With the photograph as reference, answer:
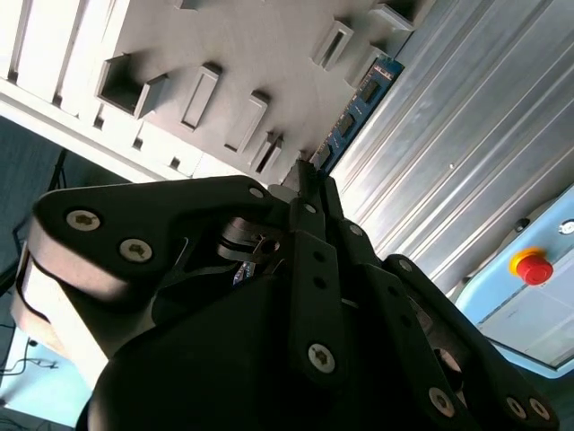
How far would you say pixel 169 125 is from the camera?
32.9 centimetres

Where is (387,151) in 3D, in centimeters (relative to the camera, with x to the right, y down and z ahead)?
(9.8, -5.9, 34.4)

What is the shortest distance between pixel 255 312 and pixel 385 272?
4.4cm

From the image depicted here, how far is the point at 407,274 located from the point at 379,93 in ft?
0.240

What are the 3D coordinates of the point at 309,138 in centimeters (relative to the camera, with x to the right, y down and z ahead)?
(2.2, -6.9, 33.4)

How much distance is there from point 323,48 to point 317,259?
0.225 metres

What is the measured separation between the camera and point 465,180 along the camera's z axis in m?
0.358

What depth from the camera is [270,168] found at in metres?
0.349

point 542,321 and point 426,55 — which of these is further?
point 542,321

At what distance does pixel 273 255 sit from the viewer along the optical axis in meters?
0.114

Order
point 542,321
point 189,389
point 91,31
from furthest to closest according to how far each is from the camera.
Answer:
point 542,321 > point 91,31 > point 189,389

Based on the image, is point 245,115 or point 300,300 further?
point 245,115

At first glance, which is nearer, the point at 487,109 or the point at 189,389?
the point at 189,389

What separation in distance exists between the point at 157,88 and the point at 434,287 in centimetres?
27.0

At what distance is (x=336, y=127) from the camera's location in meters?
0.160

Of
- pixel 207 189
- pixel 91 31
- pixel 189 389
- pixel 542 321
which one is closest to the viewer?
pixel 189 389

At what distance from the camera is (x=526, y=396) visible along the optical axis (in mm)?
89

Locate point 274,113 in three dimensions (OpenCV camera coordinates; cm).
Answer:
(-1.0, -9.0, 32.2)

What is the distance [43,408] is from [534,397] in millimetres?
2258

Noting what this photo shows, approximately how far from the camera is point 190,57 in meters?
0.299

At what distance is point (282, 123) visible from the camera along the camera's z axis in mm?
327

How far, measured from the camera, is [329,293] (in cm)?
8.5

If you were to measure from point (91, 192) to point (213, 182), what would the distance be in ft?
0.121
